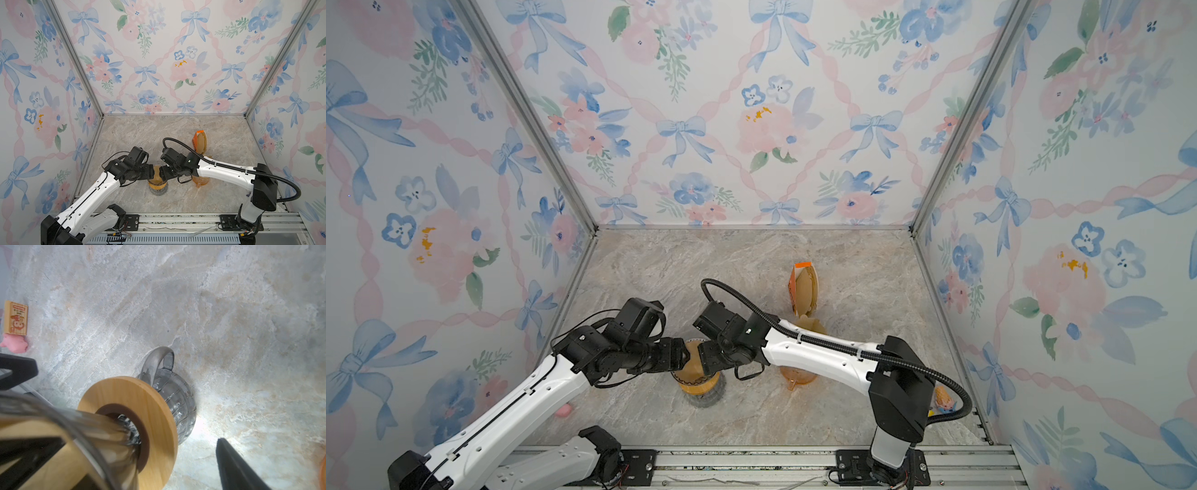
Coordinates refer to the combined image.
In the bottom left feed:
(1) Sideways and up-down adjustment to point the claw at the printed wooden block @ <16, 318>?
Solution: left by 0.317 m / up by 0.046 m
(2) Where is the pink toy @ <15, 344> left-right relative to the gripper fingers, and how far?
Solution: left by 0.326 m
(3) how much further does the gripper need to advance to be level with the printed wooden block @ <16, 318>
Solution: approx. 0.237 m
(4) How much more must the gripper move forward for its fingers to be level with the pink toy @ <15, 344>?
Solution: approx. 0.219 m
